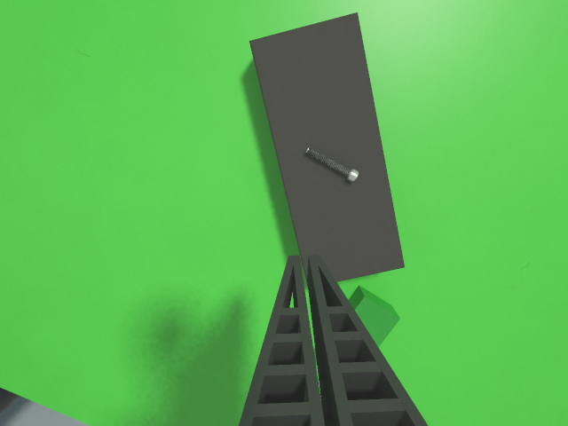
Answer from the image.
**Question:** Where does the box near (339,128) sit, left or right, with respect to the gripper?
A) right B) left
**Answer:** A)

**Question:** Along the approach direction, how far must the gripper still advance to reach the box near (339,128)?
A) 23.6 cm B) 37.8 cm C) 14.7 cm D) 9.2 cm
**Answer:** D)

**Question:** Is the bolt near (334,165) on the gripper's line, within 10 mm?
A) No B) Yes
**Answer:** A)

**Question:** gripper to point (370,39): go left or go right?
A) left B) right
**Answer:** B)

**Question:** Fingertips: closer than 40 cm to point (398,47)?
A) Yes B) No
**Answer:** A)

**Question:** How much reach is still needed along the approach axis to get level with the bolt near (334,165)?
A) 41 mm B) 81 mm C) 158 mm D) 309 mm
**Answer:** B)

